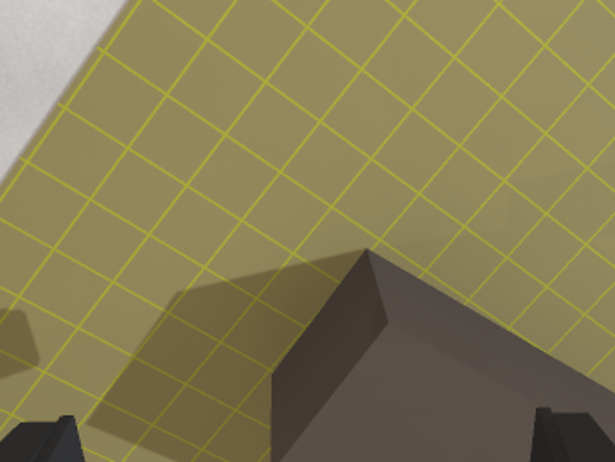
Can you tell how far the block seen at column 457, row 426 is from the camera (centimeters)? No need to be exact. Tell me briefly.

The block seen at column 457, row 426 sits 16 cm from the camera.

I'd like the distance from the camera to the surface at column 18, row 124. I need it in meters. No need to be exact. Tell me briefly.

The camera sees the surface at column 18, row 124 at a depth of 0.16 m.

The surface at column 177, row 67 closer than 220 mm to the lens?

Yes.

